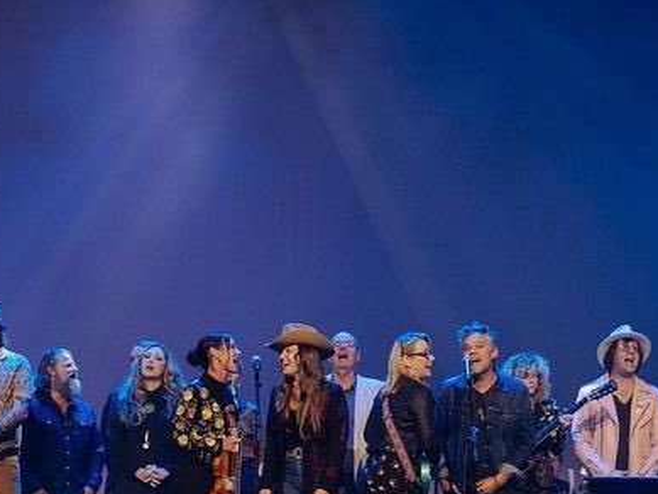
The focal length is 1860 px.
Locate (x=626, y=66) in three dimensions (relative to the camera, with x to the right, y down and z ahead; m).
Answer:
(2.42, -1.46, 15.12)

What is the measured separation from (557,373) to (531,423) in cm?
355

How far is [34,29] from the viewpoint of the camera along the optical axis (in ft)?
49.8

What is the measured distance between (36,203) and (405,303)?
10.2 ft

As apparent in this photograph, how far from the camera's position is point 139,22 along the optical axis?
15230 mm

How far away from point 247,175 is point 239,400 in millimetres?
3111

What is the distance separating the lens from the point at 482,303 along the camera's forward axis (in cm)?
1496

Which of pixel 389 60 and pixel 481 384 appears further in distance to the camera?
pixel 389 60

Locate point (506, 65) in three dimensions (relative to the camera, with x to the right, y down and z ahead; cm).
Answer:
(145, -148, 1517)

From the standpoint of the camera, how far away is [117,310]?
49.1 feet

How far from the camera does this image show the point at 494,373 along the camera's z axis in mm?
11446

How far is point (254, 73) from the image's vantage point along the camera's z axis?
15.2 meters

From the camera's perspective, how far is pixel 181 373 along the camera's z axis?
15183 mm

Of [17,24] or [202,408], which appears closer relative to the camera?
[202,408]

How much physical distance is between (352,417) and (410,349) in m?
1.73

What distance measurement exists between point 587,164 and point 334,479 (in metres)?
4.52

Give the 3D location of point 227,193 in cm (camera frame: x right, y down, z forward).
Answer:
(-83, -43, 1513)

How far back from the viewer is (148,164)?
15.1 m

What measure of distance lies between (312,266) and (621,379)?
3.58 m

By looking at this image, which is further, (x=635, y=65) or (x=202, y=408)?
(x=635, y=65)

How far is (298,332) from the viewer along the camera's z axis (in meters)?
11.7
